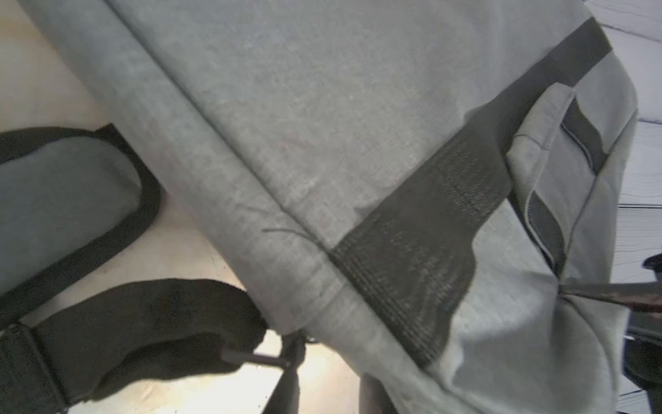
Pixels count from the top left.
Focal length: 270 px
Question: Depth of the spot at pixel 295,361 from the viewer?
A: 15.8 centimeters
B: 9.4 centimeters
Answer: B

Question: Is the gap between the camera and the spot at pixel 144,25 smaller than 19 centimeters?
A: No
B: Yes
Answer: B

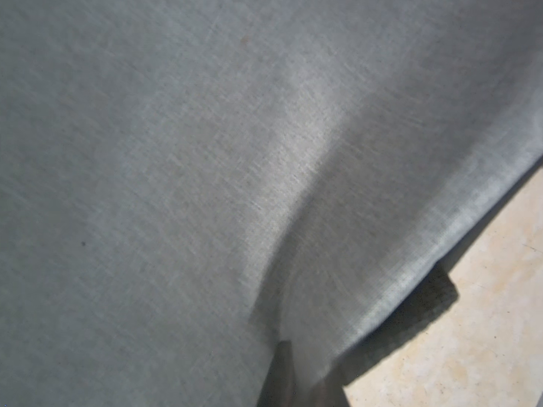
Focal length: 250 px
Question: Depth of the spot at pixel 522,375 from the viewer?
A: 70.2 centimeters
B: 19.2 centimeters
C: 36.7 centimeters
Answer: B

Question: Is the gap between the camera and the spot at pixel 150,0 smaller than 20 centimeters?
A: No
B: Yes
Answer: B

